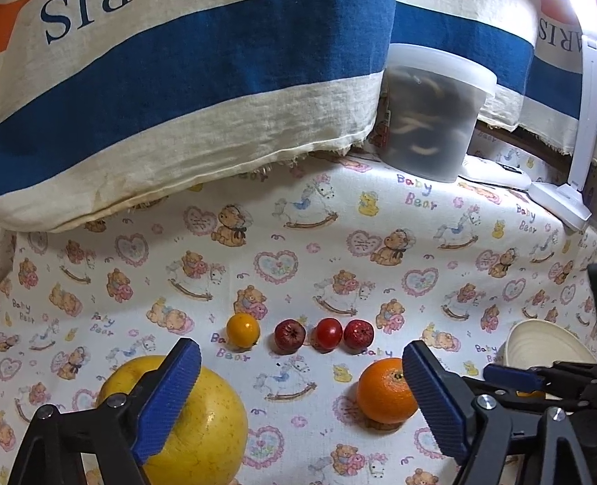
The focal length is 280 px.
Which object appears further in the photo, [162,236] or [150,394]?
[162,236]

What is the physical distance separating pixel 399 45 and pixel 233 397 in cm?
26.3

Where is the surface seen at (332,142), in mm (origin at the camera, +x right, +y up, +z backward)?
(21, 63, -171)

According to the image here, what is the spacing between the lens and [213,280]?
0.787ft

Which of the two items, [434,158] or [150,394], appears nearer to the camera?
[150,394]

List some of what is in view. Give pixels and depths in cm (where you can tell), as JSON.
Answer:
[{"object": "clear tub", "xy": [432, 109]}, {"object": "big striped towel", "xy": [190, 95], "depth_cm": 14.0}, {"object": "table cloth", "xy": [301, 252], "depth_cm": 23.1}, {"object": "white lamp", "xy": [578, 141]}]

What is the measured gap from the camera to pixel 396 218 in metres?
0.212

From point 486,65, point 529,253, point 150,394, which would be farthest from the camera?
point 529,253

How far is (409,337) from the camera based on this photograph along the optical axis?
25.2cm

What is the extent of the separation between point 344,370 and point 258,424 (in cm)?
8.6

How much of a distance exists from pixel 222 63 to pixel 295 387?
0.226m

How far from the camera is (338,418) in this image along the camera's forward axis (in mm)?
176

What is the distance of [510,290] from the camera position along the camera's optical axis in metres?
0.253

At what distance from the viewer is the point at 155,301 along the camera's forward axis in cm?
24.0

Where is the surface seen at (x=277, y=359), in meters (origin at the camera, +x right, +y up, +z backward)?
(-0.018, -0.096, -0.220)

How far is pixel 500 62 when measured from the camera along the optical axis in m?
0.187

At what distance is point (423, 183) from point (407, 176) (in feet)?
0.047

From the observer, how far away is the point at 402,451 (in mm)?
151
